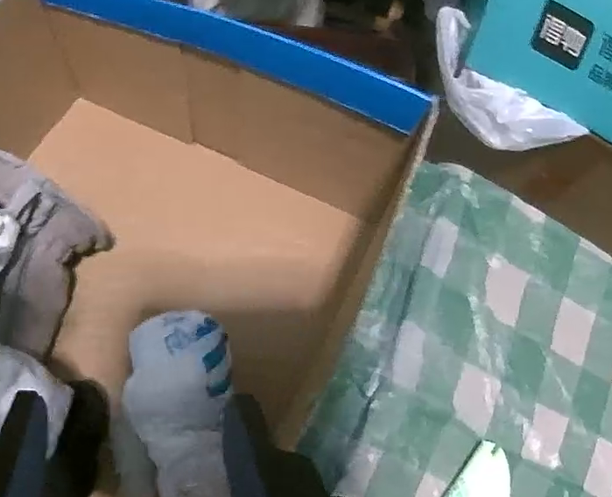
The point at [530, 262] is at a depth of 32.0 cm.
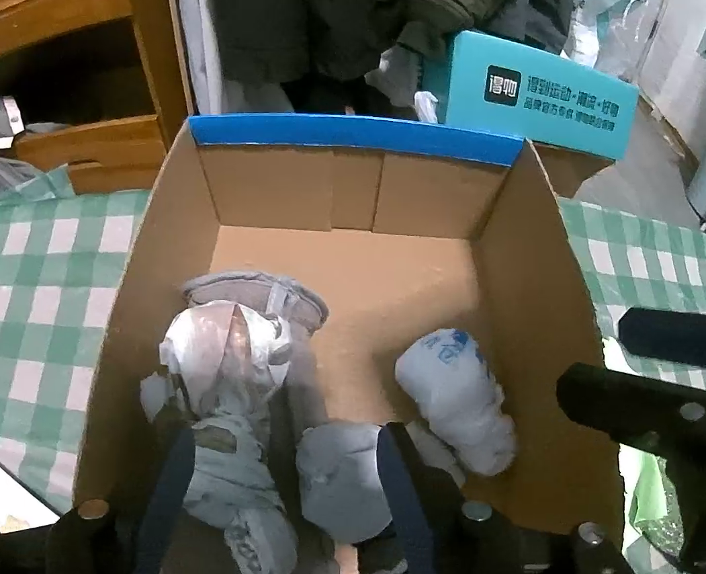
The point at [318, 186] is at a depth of 28.9 cm.
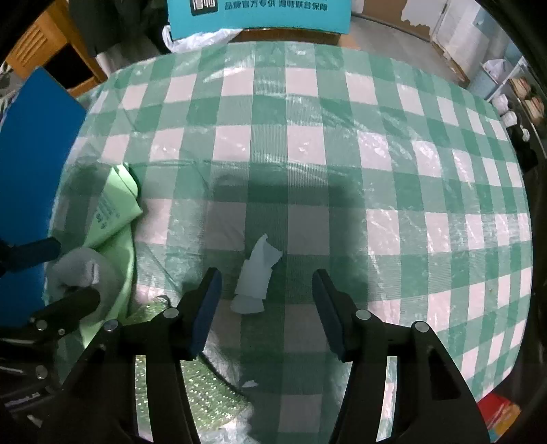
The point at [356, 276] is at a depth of 13.6 cm.
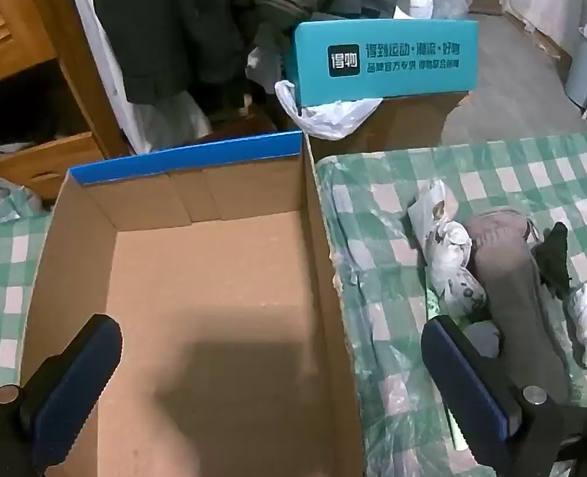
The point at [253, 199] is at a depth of 35.3 cm.
